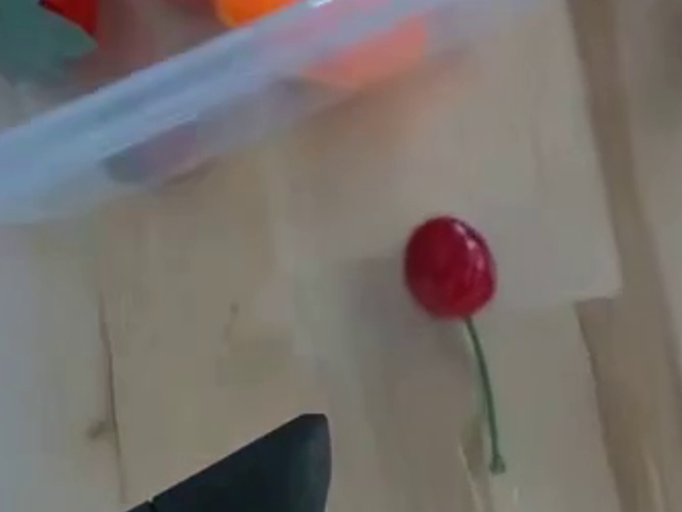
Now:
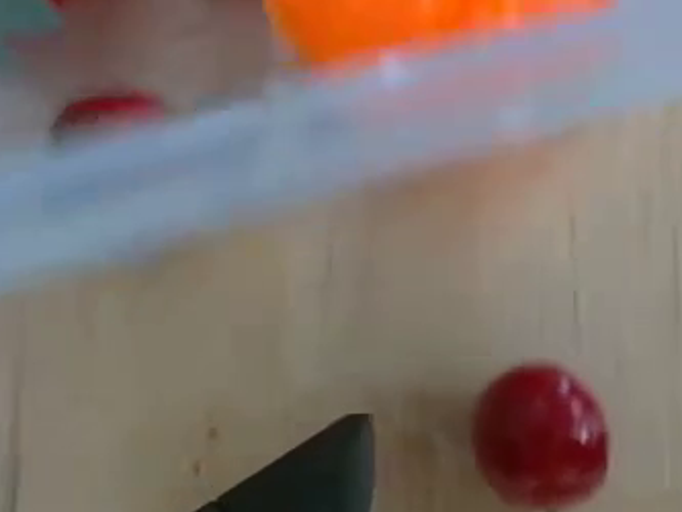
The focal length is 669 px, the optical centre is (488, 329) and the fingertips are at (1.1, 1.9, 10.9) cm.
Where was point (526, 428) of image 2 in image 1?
[437, 263]
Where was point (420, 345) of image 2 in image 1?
[365, 229]
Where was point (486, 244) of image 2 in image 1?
[401, 153]
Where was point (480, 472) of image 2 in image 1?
[413, 300]
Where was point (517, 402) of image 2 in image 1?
[428, 247]
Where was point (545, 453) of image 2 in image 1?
[454, 279]
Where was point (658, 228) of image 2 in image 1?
[522, 126]
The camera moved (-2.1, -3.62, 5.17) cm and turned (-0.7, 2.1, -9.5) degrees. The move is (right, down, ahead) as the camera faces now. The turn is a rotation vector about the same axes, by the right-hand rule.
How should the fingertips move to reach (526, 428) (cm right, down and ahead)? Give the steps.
Same point in image 1: (437, 263)
Lens distortion: small
Corrected for the turn = (437, 263) rotated by (0.7, -2.1, 9.5) degrees = (425, 245)
Parallax in y = 245 - 428 = -183 px
Pixels from centre = 245 - 329 = -84 px
Depth = (focal length * move down - pixels from centre * move ahead) / parallax = (669 * (-3.62) - (-84) * 5.17) / (-183) = (-2421.78 - (-434.28)) / (-183) = -1987.5 / (-183) = 10.9 cm
Right of the camera = (x - centre x) * depth / focal length = (526 - 488) * 10.9 / 669 = 0.6 cm
Down from the camera = (y - centre y) * depth / focal length = (428 - 329) * 10.9 / 669 = 1.6 cm
From the fingertips = (right, down, depth) - fingertips = (0.6, 1.6, 10.9) - (1.1, 1.9, 10.9) = (-0.5, -0.3, 0.0) cm
Is that point where the fingertips would close? yes
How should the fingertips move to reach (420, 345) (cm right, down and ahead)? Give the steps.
Same point in image 1: (365, 229)
Lens distortion: small
Corrected for the turn = (365, 229) rotated by (0.7, -2.1, 9.5) degrees = (358, 199)
Parallax in y = 199 - 345 = -146 px
Pixels from centre = 199 - 329 = -130 px
Depth = (focal length * move down - pixels from centre * move ahead) / parallax = (669 * (-3.62) - (-130) * 5.17) / (-146) = (-2421.78 - (-672.1)) / (-146) = -1749.68 / (-146) = 12.0 cm
Right of the camera = (x - centre x) * depth / focal length = (420 - 488) * 12.0 / 669 = -1.2 cm
Down from the camera = (y - centre y) * depth / focal length = (345 - 329) * 12.0 / 669 = 0.3 cm
From the fingertips = (right, down, depth) - fingertips = (-1.2, 0.3, 12.0) - (1.1, 1.9, 10.9) = (-2.3, -1.6, 1.1) cm
Is that point where the fingertips would close? no
